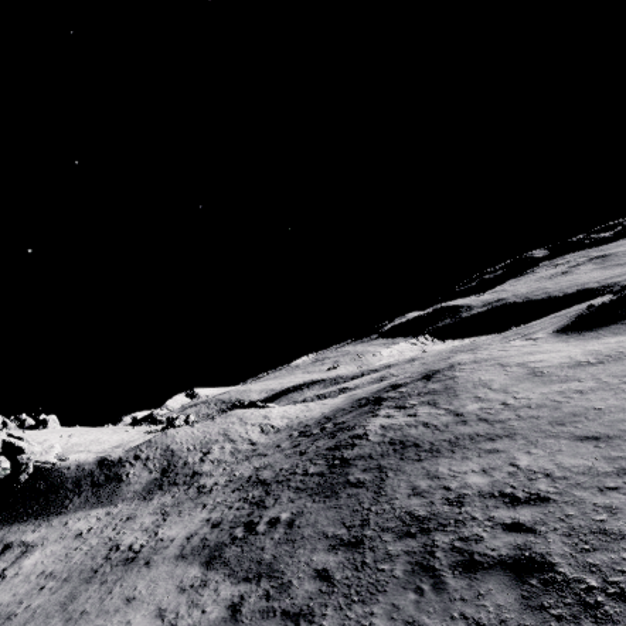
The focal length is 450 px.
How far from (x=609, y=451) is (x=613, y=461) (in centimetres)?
56

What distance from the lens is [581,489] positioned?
8.55 meters

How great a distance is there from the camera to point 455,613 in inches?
262

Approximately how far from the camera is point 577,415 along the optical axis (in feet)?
40.3

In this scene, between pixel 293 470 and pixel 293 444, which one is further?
pixel 293 444

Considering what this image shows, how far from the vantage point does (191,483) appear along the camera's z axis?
2532 cm

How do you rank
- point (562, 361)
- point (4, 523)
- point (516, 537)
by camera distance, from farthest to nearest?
point (4, 523)
point (562, 361)
point (516, 537)

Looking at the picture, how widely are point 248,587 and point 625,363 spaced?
15.2 m

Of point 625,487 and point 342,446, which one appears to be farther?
point 342,446

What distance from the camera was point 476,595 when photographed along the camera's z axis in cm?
683

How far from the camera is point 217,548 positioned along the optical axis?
1325 centimetres

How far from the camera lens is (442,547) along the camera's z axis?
8436mm

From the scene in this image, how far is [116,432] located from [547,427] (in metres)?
74.5

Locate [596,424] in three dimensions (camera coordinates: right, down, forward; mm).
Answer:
(7570, 3012, 11270)

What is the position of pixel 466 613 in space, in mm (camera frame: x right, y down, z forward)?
(2368, 4652, 6554)

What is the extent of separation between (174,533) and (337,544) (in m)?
9.22

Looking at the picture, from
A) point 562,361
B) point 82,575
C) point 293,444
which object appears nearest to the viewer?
point 82,575

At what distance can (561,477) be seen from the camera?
9.27 m

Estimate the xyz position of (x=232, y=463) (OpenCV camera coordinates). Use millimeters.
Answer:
(-4544, 8943, 26552)

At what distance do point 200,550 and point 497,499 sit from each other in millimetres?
9137

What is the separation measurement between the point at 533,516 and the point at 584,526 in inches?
40.6

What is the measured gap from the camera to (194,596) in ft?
35.1

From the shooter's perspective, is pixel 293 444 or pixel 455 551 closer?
pixel 455 551
